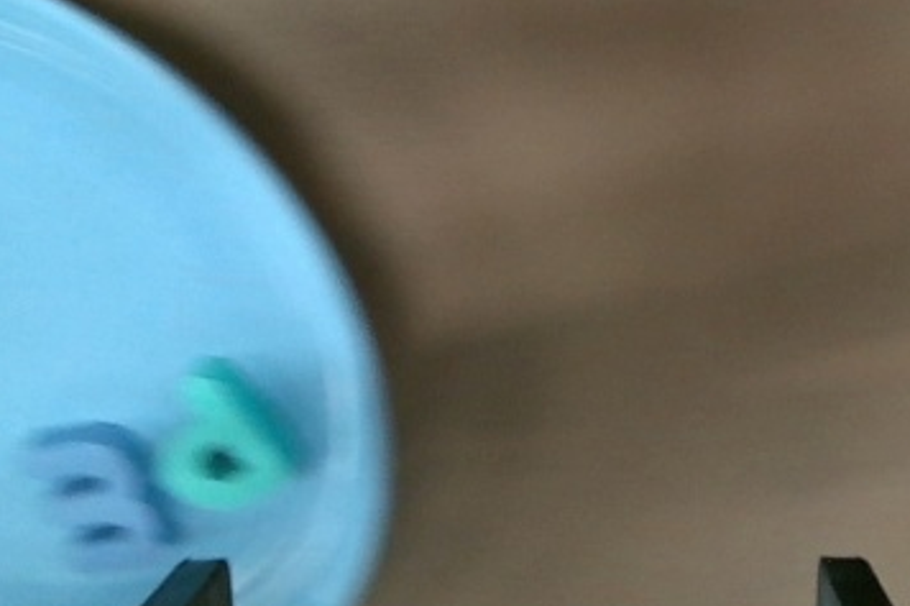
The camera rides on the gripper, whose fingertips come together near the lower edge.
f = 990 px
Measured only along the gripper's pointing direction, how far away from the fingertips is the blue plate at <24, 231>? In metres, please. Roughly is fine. 0.04 m
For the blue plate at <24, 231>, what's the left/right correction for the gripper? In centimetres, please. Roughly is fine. 11 cm left
